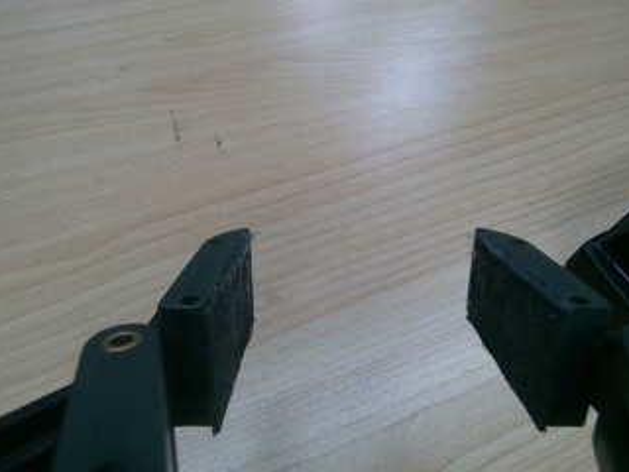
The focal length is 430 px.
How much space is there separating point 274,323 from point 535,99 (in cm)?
21.1

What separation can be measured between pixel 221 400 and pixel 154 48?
278mm

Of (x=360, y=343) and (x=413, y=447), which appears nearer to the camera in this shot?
(x=413, y=447)

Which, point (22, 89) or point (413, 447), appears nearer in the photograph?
point (413, 447)

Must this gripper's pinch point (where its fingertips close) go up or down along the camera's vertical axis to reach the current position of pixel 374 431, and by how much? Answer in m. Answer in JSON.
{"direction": "down", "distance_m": 0.060}

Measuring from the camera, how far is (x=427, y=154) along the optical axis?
0.752 ft

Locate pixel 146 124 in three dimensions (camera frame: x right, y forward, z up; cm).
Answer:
(-9.5, 24.2, 6.3)

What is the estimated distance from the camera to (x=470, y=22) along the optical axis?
1.029ft

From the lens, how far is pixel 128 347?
67 mm

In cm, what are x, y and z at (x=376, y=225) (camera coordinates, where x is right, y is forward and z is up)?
(2.9, 20.0, 0.5)

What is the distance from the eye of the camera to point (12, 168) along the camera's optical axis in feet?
0.725

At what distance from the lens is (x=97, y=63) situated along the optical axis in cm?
27.8

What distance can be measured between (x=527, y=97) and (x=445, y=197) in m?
0.105

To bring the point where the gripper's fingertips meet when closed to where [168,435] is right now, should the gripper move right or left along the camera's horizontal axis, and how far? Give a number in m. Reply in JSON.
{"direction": "left", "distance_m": 0.028}

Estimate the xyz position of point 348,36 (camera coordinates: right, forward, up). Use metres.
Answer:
(0.024, 0.300, 0.141)

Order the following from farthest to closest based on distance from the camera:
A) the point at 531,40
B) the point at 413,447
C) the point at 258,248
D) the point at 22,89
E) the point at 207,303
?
the point at 531,40, the point at 22,89, the point at 258,248, the point at 413,447, the point at 207,303

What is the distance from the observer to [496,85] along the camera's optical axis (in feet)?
0.875

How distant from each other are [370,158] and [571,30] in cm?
20.8

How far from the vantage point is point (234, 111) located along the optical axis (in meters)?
0.250

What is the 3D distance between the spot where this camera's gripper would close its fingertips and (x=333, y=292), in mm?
68

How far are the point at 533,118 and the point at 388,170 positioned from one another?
10.0 centimetres

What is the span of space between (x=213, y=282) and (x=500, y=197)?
0.175 metres

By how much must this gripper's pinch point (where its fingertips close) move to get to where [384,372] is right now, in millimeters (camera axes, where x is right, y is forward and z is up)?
(16, 45, -44)

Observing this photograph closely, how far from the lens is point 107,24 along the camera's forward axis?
308 mm

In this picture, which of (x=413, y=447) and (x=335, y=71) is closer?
(x=413, y=447)

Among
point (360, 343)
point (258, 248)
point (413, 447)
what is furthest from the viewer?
point (258, 248)

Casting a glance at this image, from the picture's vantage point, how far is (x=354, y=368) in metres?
0.159
